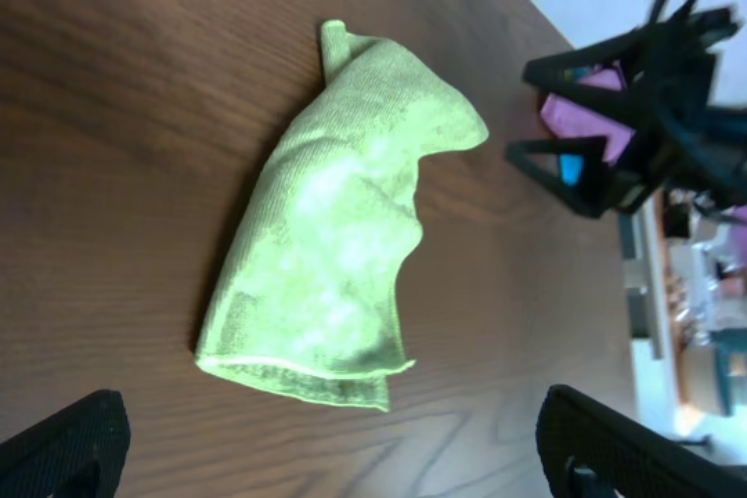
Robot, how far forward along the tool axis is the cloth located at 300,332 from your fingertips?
144 millimetres forward.
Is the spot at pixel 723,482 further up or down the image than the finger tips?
Down.
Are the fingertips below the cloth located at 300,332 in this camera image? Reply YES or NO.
YES.
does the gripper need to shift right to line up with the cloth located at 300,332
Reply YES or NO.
NO
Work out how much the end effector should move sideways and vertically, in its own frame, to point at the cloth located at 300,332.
14 millimetres left / 87 millimetres down.
